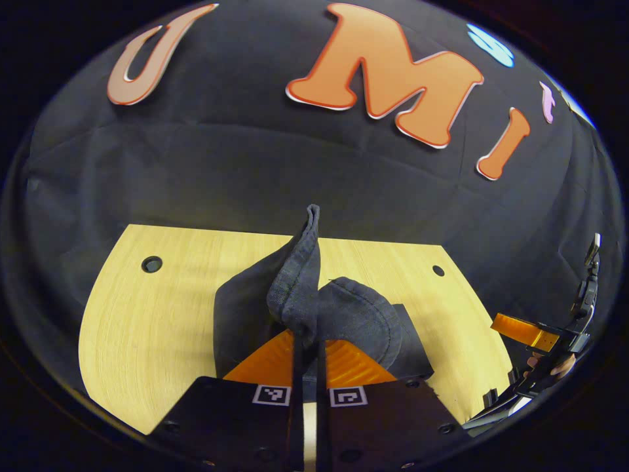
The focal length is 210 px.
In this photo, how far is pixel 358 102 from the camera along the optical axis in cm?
30.5

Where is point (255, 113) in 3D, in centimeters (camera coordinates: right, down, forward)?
(-10.5, -25.2, 30.6)

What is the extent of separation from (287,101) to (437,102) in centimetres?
30.3

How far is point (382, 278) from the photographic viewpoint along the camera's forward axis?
567 mm

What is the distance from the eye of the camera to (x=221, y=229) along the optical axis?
0.542 meters

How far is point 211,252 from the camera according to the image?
49.6cm

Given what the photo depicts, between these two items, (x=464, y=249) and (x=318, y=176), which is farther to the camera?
(x=464, y=249)

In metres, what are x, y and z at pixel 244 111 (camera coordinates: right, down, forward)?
(-0.125, -0.254, 0.300)

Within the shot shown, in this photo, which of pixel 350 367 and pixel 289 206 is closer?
pixel 350 367

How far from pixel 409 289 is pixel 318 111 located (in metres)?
0.557

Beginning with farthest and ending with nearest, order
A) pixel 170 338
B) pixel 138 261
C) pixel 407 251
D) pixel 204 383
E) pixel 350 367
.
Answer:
pixel 407 251, pixel 138 261, pixel 170 338, pixel 350 367, pixel 204 383

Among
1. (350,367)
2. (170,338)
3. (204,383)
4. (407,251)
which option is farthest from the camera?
(407,251)

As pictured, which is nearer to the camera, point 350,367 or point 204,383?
point 204,383

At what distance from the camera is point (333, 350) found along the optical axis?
10.8cm

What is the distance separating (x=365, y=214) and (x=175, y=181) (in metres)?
0.496

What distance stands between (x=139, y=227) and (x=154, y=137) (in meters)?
0.332

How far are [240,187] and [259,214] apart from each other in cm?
9.9

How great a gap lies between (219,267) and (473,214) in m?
0.893

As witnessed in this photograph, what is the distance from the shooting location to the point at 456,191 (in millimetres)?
540

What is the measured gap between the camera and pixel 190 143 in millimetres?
320

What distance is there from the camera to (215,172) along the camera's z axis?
39.1 centimetres

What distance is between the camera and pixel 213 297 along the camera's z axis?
416 millimetres

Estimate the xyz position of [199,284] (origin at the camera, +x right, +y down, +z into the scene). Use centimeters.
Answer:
(-27.1, 12.8, 43.0)
